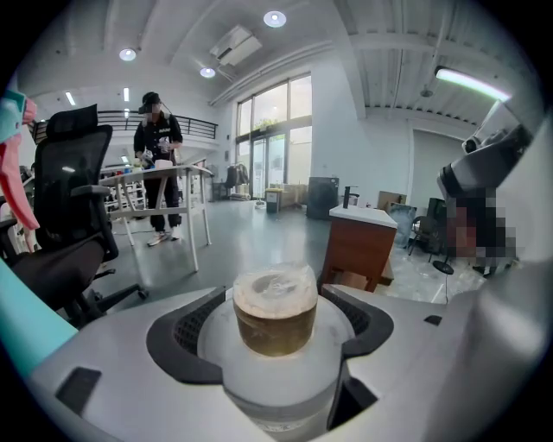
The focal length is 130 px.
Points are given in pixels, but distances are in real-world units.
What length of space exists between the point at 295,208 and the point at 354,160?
1935mm

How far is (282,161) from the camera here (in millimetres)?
3957

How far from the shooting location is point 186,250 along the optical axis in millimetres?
1153

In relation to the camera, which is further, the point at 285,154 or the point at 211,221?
the point at 285,154

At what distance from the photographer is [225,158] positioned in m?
5.14

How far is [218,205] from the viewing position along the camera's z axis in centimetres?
413.1

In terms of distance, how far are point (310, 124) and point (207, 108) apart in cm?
507.9

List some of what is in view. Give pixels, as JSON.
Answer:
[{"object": "bottle", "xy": [275, 324]}]

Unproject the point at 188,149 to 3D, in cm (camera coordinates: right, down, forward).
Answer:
(-398.6, -334.3, 492.6)

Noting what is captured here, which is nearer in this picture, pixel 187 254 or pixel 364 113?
pixel 187 254

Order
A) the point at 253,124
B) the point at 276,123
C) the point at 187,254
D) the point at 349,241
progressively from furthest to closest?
the point at 253,124, the point at 276,123, the point at 187,254, the point at 349,241

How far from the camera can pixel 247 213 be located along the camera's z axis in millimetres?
2921

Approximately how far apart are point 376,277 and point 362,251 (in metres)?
0.20

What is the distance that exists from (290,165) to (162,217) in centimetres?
354.7

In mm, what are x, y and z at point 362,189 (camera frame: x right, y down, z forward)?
(1990, -744, 2613)

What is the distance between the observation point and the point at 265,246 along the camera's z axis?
1.39 m

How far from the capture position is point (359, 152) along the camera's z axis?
2446mm

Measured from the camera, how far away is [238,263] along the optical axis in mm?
1039
